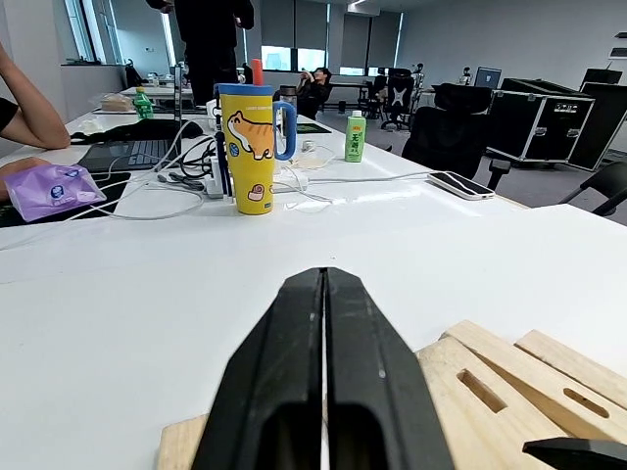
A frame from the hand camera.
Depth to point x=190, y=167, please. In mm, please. approx. 764 mm
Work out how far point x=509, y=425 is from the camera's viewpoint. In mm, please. approx. 205 mm
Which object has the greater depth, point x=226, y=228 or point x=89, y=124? point x=89, y=124
